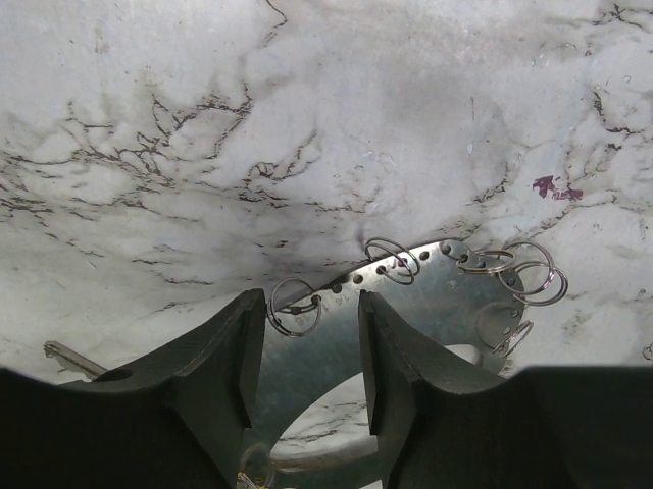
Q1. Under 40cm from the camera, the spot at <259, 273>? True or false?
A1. true

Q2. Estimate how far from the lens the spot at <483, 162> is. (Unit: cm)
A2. approx. 15.4cm

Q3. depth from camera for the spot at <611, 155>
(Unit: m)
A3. approx. 0.163m

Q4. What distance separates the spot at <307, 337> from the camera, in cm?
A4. approx. 17.5cm

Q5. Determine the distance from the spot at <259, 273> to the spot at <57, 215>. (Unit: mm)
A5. approx. 72mm

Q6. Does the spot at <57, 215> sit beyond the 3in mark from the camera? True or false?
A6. true

